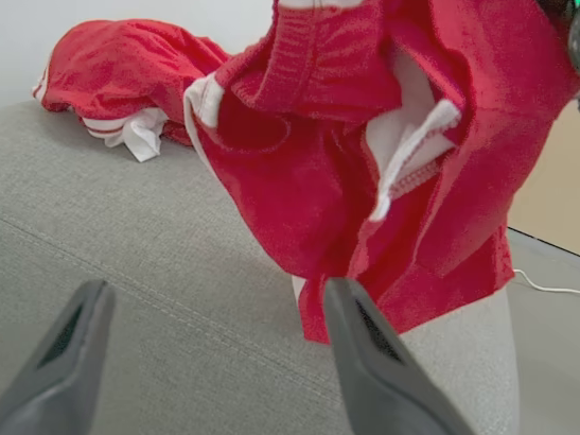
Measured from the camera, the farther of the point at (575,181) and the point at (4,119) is the point at (575,181).
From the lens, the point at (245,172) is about 27.7 cm away.
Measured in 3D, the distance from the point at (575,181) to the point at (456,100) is 151.9 cm.
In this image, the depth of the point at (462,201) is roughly 23.0 cm.
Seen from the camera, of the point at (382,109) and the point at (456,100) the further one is the point at (382,109).
